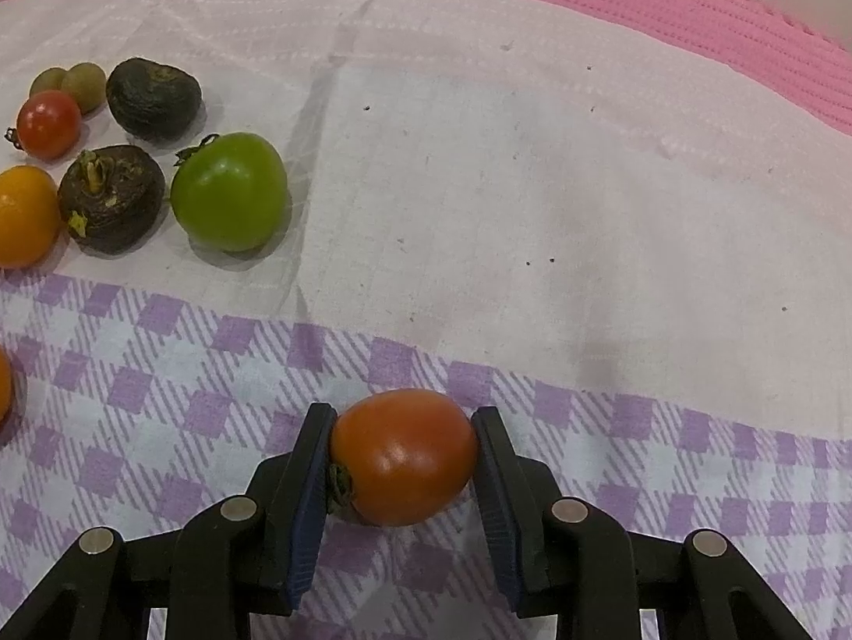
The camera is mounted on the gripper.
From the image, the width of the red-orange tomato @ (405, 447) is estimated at 1.2 in.
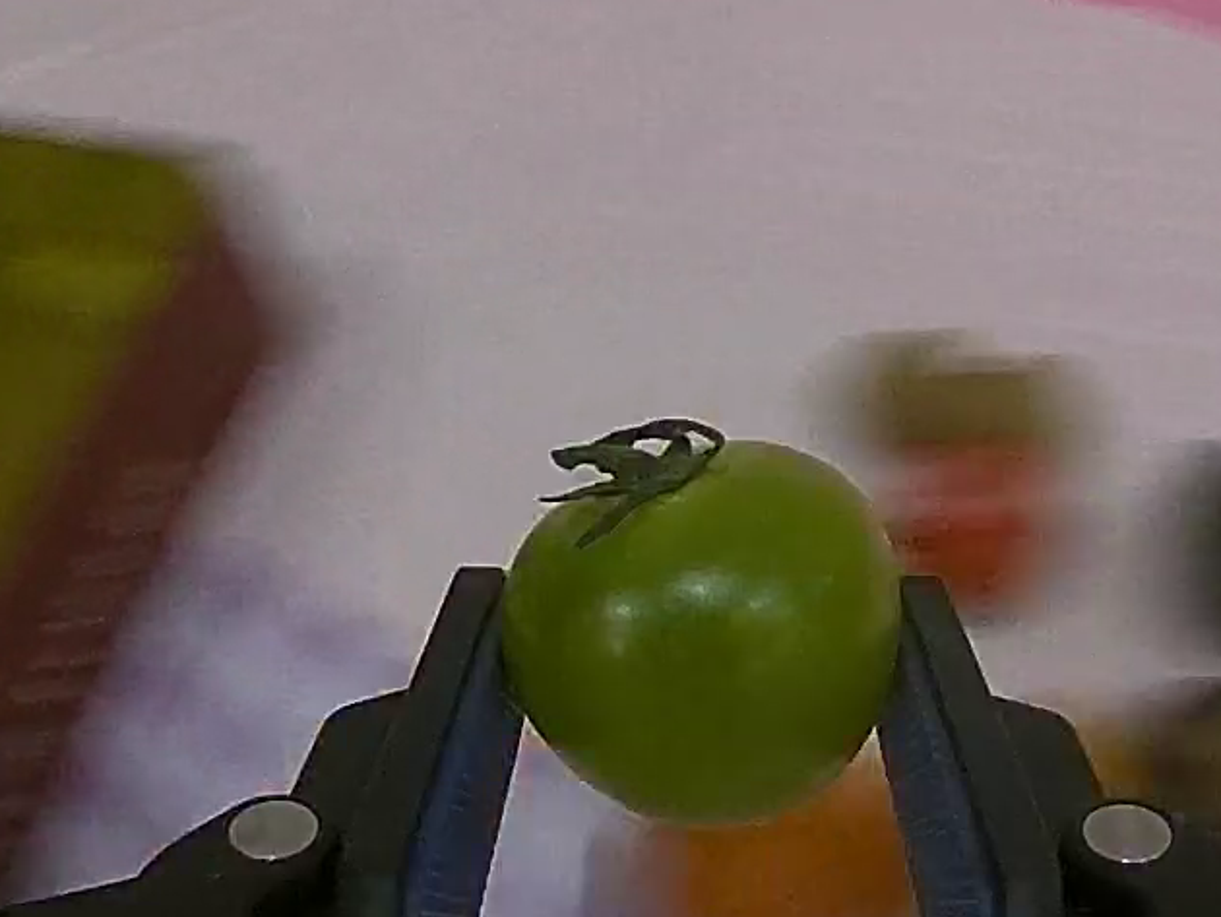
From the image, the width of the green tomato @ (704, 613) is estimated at 1.4 in.
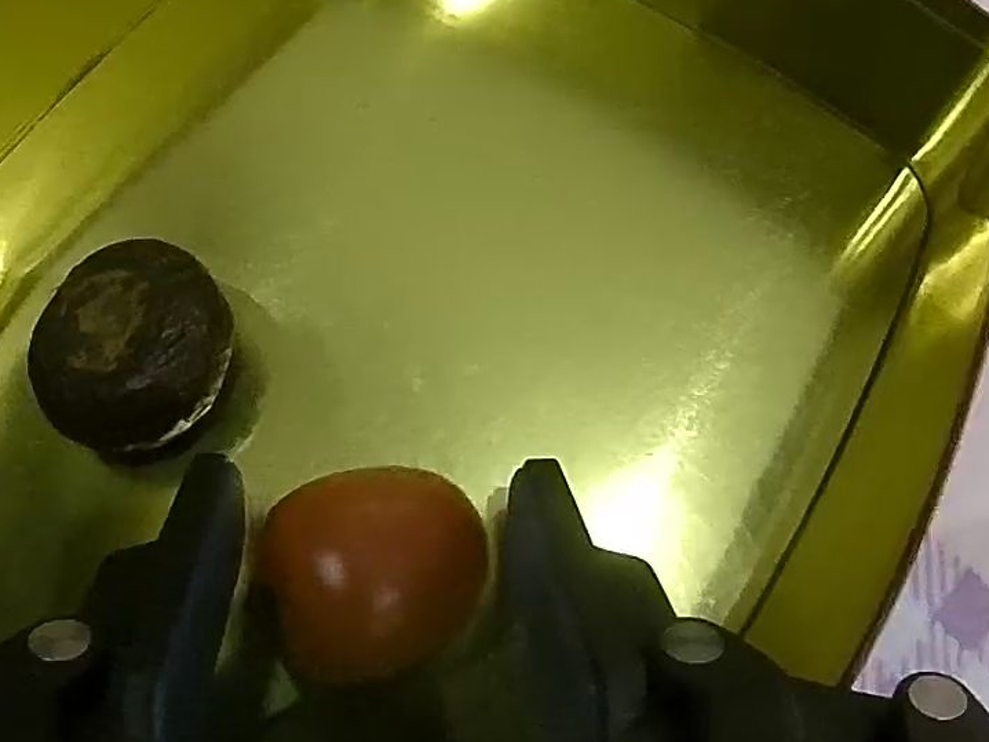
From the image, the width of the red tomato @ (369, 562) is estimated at 1.2 in.
